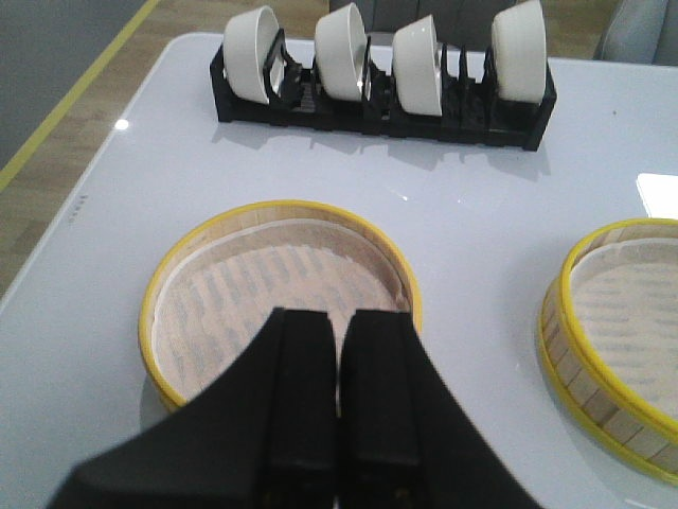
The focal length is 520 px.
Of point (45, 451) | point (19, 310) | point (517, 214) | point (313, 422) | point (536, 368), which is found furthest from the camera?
point (517, 214)

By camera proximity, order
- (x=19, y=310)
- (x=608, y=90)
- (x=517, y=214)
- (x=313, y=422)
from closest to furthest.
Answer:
(x=313, y=422)
(x=19, y=310)
(x=517, y=214)
(x=608, y=90)

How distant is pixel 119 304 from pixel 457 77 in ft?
1.653

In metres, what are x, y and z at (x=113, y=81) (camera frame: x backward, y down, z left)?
(-2.266, -0.648, 0.978)

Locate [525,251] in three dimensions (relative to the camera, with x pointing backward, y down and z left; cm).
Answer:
(-53.1, 2.1, -19.0)

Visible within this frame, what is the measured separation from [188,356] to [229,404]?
36.0 centimetres

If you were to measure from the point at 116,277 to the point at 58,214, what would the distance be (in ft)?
0.367

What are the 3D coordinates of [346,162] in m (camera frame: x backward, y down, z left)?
(-0.618, -0.081, -0.008)

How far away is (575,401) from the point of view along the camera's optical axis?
1.334 ft

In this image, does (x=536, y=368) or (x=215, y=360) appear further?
(x=536, y=368)

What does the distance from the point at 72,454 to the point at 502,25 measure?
0.576m

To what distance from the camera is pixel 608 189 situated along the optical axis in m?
0.595

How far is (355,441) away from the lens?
75 mm

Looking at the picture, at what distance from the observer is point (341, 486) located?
77 millimetres

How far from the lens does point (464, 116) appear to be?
643mm

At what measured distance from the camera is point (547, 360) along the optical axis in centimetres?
43.1

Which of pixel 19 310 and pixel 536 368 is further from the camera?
pixel 19 310

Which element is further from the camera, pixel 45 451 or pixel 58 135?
pixel 58 135

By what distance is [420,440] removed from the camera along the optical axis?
7.5 centimetres

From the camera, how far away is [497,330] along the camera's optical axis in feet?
1.539

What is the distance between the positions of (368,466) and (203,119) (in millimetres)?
643

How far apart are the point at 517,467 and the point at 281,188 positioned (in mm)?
358

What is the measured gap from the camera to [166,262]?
0.434 meters
